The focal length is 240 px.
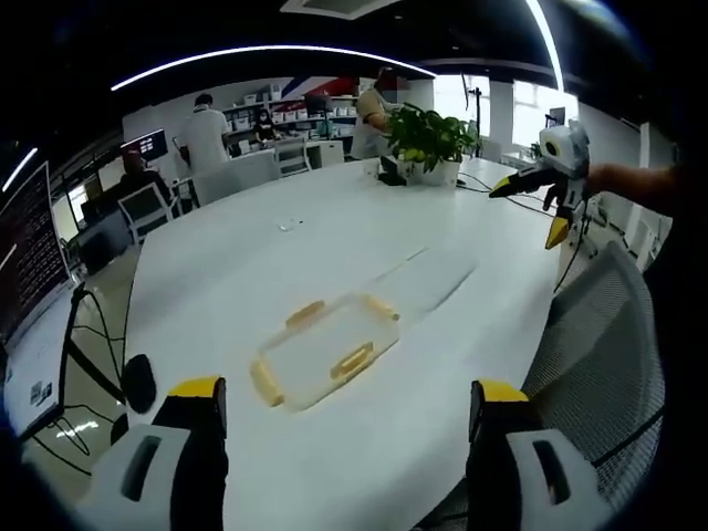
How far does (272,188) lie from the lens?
94.8cm

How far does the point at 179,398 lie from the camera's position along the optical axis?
0.070 m

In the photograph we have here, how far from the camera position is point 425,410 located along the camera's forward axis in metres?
0.211

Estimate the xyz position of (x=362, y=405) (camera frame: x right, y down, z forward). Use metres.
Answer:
(0.012, 0.142, 0.224)

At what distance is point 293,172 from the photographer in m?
2.982

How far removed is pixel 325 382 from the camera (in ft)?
0.815

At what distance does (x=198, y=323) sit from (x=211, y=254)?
0.789ft

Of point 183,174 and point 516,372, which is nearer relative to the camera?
point 516,372

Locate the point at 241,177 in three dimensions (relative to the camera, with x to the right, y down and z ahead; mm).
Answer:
(-546, -475, 1009)

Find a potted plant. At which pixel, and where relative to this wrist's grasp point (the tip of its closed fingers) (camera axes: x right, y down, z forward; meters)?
(427, 138), offset (0.282, -0.542, 0.601)

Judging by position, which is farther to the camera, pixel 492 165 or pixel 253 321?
pixel 492 165

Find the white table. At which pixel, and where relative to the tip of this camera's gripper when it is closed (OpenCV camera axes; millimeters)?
(254, 266), offset (-194, -65, 327)

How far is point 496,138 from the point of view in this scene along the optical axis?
3650 mm

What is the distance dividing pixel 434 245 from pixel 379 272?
0.156 meters

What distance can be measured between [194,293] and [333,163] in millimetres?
3245

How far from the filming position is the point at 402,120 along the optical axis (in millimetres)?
743

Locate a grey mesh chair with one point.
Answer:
[597,353]

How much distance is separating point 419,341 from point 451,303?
9.2 cm

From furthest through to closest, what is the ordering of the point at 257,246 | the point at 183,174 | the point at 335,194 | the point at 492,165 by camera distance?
the point at 183,174 → the point at 492,165 → the point at 335,194 → the point at 257,246

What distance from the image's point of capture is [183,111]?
9.248 feet
